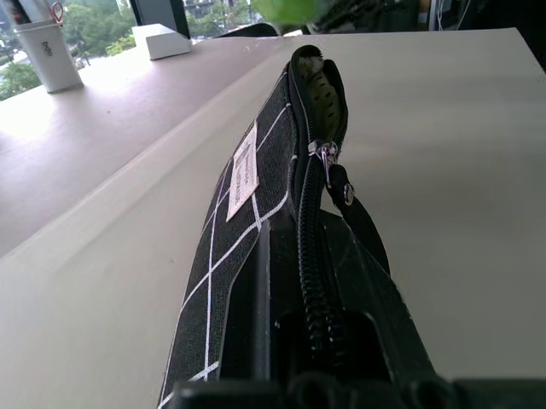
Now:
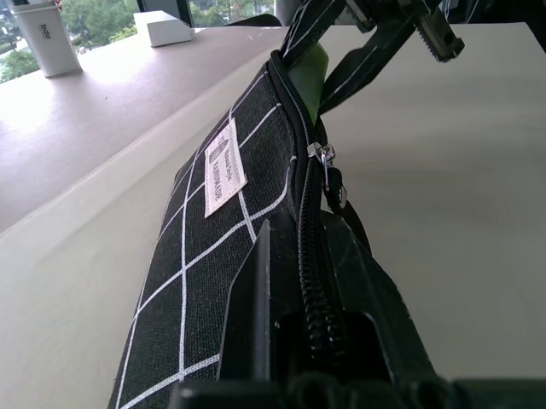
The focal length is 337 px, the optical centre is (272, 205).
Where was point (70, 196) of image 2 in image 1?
[78, 210]
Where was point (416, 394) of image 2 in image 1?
on the gripper
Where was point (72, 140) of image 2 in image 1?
[78, 155]
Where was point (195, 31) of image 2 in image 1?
[193, 42]
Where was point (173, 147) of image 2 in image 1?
[176, 160]
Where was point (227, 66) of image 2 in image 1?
[226, 78]
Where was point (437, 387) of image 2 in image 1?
on the gripper
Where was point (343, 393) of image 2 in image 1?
on the gripper
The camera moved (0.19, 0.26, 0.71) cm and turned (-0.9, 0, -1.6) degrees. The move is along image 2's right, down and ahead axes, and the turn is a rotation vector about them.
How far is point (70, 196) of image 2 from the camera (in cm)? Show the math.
In image 1: (78, 210)
Lens distortion: small
With the camera's turn undone = (78, 210) rotated by (0.9, 0, 1.6) degrees = (78, 199)
Disparity in x = 78 - 70 = 8 px, too small to triangulate
Estimated depth ≈ 24.1 cm
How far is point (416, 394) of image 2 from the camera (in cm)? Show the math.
In image 1: it moves with the camera, so can't triangulate
Estimated depth ≈ 4.8 cm
